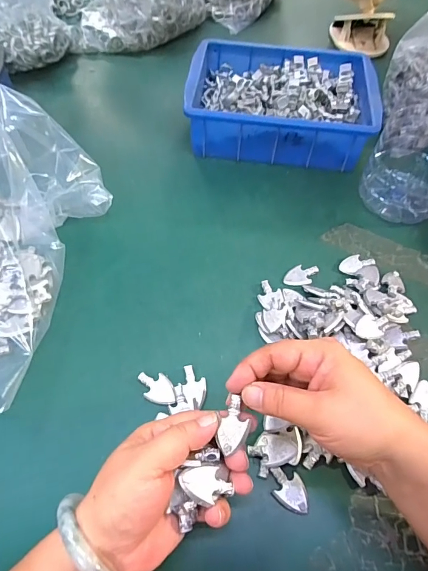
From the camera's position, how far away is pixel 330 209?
47.2cm

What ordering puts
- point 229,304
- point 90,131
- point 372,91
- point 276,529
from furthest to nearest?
point 90,131, point 372,91, point 229,304, point 276,529

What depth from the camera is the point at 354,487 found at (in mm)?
306

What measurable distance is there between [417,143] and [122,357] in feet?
1.58

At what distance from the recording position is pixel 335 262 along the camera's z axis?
1.398 feet

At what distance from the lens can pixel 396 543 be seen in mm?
288

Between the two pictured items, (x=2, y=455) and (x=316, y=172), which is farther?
(x=316, y=172)

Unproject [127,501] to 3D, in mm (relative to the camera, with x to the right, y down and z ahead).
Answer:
(-49, 124, 213)

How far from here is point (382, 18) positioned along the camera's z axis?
641 mm

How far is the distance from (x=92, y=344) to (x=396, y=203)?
39.5 centimetres

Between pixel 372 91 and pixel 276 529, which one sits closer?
pixel 276 529

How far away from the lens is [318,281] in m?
0.41

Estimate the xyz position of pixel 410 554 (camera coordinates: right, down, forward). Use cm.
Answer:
(14.9, 20.4, 28.4)

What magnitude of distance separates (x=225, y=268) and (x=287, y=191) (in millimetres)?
147

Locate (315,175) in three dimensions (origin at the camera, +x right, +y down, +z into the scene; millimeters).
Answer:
(135, -147, 499)

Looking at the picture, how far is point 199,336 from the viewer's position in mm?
375

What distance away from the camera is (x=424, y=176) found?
482mm

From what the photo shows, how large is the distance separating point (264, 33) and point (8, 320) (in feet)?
2.31

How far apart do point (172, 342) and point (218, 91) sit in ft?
1.20

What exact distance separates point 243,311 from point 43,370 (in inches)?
7.88

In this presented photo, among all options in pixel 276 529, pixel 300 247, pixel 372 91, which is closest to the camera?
pixel 276 529

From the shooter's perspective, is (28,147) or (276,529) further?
(28,147)

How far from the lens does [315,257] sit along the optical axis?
1.410 feet
